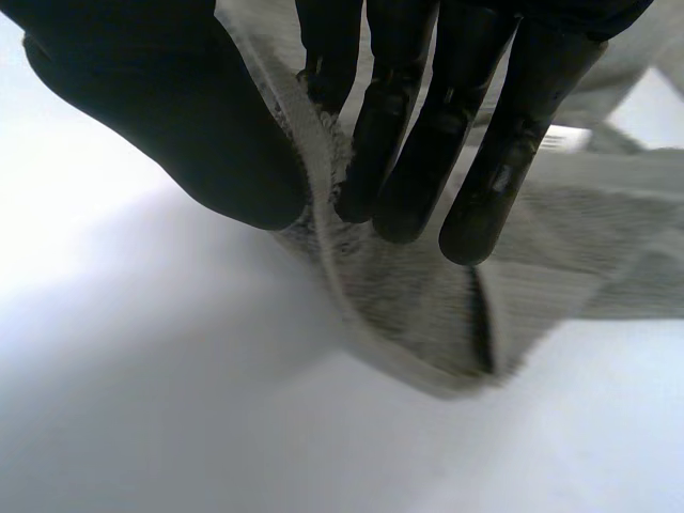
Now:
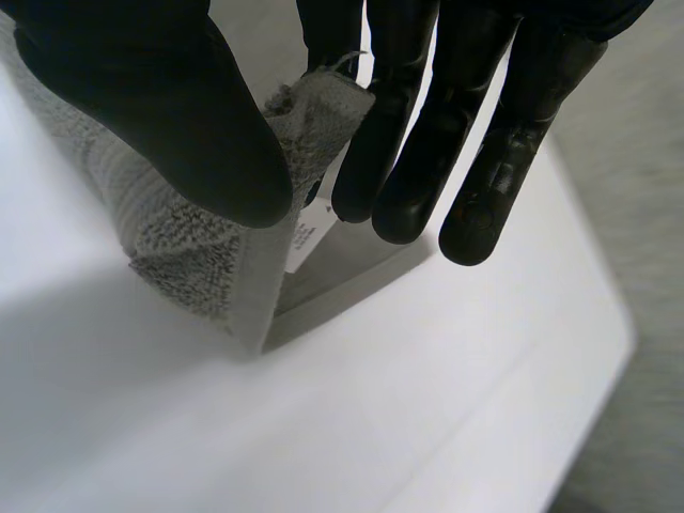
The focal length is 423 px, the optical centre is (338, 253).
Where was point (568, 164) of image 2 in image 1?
out of view
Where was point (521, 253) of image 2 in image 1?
out of view
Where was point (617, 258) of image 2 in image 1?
out of view
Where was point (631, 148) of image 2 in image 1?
out of view
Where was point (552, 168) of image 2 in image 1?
out of view
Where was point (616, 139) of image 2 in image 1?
out of view
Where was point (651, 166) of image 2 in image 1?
out of view
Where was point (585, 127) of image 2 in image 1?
out of view
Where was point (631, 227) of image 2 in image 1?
out of view
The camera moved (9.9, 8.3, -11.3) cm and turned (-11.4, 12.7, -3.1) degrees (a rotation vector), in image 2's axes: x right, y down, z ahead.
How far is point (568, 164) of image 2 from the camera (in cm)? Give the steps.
Match in image 1: out of view, so can't triangulate
Depth by eye: about 65.7 cm
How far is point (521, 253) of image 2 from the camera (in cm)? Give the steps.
Match in image 1: out of view, so can't triangulate
Depth by eye: about 56.7 cm
